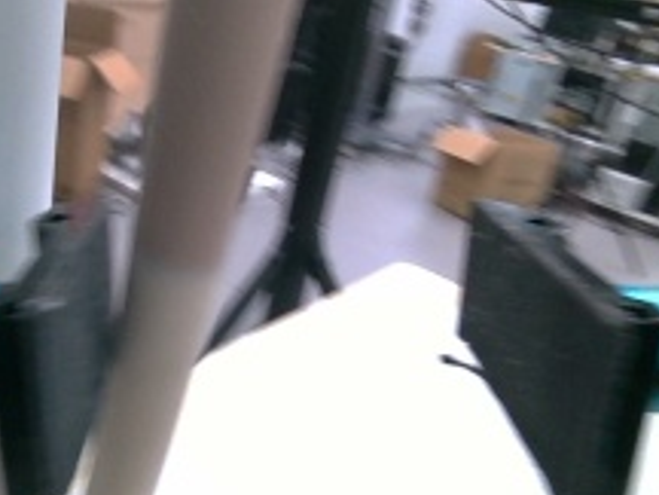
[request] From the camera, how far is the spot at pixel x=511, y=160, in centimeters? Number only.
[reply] 305.4
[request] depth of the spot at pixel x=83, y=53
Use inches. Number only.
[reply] 87.1
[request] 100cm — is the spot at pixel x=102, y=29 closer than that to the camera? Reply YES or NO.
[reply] NO
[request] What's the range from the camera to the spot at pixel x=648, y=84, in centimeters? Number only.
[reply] 361.1
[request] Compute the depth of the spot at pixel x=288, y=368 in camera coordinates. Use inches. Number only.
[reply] 23.4
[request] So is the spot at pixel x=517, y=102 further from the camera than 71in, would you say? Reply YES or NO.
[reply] YES
